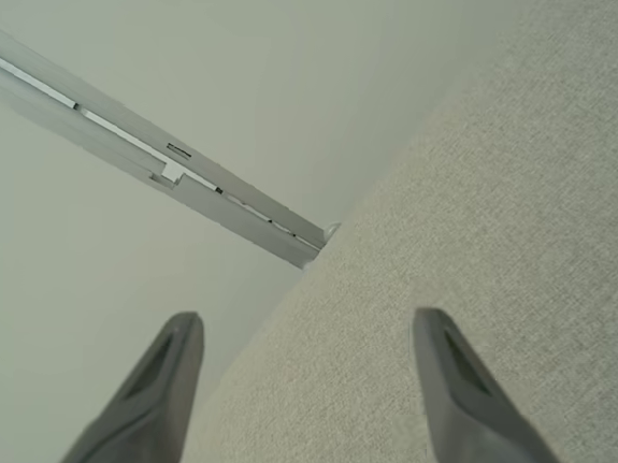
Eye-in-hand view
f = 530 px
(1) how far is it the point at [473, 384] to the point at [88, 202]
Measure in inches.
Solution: About 28.9in.
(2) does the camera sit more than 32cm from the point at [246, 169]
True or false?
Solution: true
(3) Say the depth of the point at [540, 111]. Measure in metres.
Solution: Approximately 0.294m.
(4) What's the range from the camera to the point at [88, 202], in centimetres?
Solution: Around 73.7cm.
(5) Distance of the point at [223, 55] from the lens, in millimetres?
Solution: Its depth is about 685mm.
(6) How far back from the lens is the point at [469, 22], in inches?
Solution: 27.5in or so.
